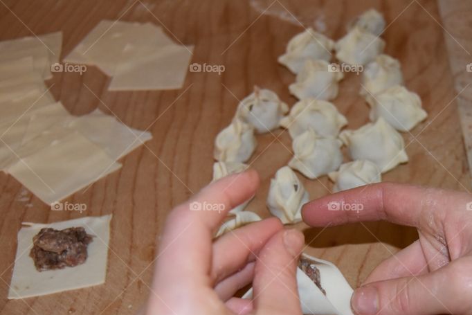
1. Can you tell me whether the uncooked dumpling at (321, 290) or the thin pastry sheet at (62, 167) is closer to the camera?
uncooked dumpling
